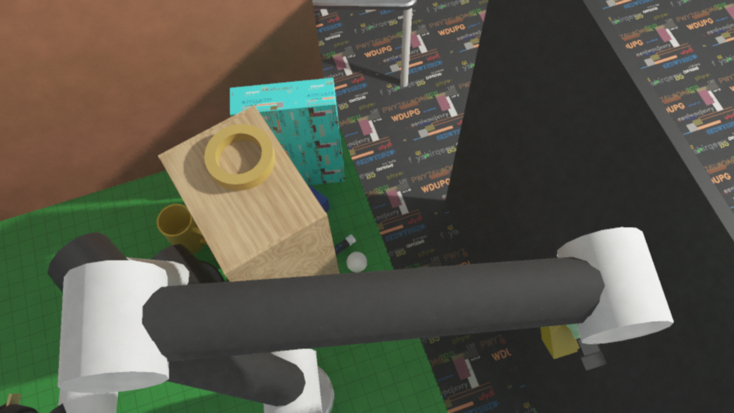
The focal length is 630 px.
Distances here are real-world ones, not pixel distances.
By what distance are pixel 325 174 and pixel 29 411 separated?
0.705 metres

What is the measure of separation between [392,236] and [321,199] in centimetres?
86.7

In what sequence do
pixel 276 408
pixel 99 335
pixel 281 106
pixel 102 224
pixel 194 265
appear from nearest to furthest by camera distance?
pixel 99 335 < pixel 276 408 < pixel 281 106 < pixel 194 265 < pixel 102 224

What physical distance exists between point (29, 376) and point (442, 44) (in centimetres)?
187.1

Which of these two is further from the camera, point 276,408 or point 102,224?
point 102,224

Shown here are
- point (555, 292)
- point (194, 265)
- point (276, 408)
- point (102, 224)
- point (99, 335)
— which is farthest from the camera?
point (102, 224)

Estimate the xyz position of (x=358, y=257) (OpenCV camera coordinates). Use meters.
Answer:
(-0.018, 0.106, 1.297)

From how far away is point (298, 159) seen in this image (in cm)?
130.0

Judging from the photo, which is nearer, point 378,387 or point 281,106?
point 281,106

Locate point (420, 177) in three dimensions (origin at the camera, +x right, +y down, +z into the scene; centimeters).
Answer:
(19.4, -10.5, 227.2)

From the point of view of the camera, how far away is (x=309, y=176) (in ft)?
4.514

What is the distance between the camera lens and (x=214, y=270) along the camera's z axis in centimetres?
130.2

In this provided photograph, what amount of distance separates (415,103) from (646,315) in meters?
1.821

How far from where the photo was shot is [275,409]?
103.1cm

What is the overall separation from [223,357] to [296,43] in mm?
862

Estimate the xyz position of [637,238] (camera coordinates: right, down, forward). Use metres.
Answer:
(0.301, 0.036, 0.697)

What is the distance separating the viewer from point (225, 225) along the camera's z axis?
0.995 meters

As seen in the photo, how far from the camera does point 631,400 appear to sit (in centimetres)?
123.8

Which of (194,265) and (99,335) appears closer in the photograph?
(99,335)

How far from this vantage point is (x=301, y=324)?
616 millimetres

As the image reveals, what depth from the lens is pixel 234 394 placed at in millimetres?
857

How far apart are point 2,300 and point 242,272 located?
66.7cm

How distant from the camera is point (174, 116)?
1.510 meters
